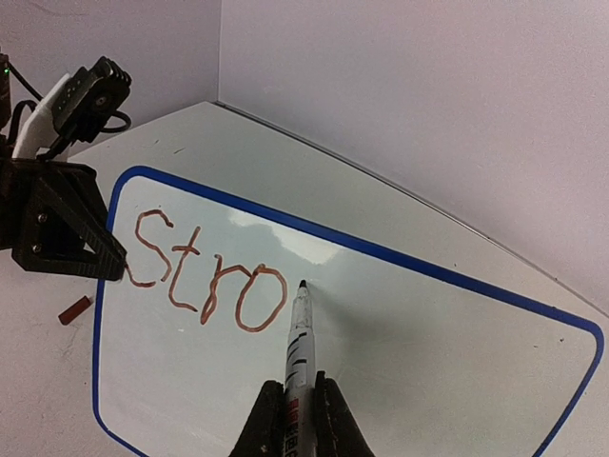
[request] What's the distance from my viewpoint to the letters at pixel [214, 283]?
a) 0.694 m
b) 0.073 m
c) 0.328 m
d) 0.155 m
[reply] d
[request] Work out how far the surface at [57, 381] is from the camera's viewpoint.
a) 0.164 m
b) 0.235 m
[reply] b
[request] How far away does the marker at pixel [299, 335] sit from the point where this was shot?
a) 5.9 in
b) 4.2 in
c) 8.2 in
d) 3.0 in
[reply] b
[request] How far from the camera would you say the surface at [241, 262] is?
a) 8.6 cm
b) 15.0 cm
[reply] b
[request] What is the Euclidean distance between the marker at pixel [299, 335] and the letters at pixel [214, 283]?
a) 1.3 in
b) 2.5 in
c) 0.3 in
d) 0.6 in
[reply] b
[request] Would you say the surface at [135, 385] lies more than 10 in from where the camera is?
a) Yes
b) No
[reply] b
